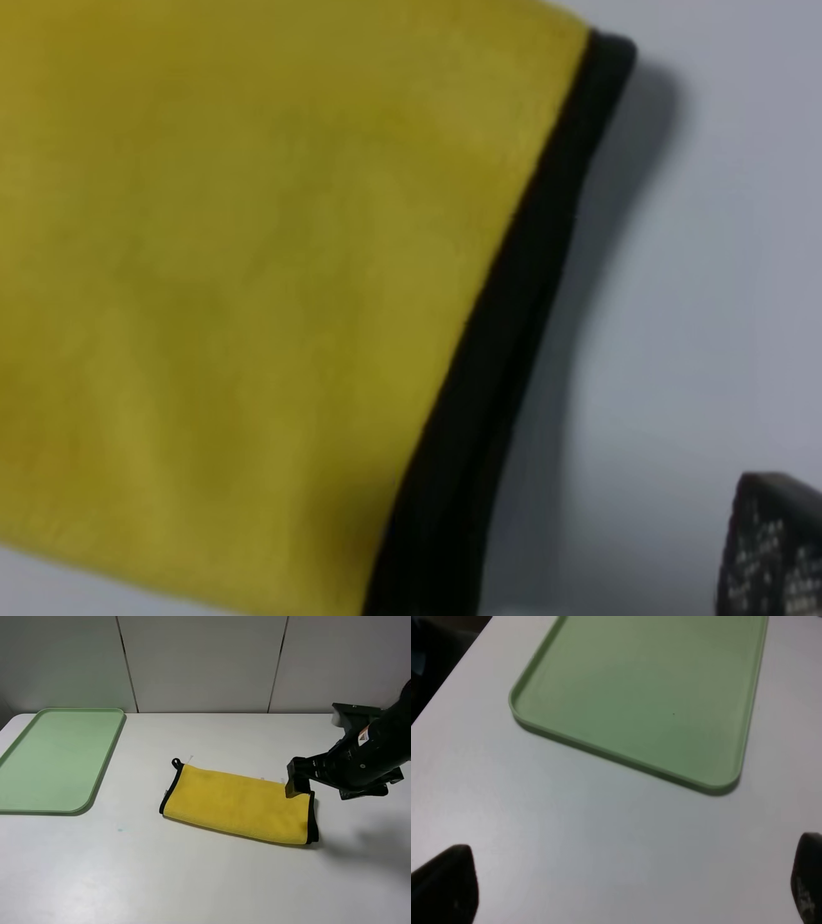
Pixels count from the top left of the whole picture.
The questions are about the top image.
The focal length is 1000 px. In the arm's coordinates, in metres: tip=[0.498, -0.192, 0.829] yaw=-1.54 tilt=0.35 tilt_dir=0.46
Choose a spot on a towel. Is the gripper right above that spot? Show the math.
Towel: pixel (141, 232)
Where the gripper would land: (362, 439)
Offset right in the image: about -0.044 m
Offset up in the image: about 0.038 m
Image right, in the arm's axes = (cos(yaw), sin(yaw)) = (cos(-1.54), sin(-1.54)) = (0.031, -1.000)
Image up, in the arm's axes = (-sin(yaw), cos(yaw)) = (1.000, 0.031)
Move = offset right * image right + offset up * image up = -0.044 * (0.031, -1.000) + 0.038 * (1.000, 0.031) = (0.037, 0.045) m
Target = tip + move = (0.498, -0.192) + (0.037, 0.045) = (0.535, -0.147) m
Length of the move = sqrt(0.037^2 + 0.045^2) = 0.058 m
Lined up (within 0.02 m)? 0.058 >= 0.02, so no
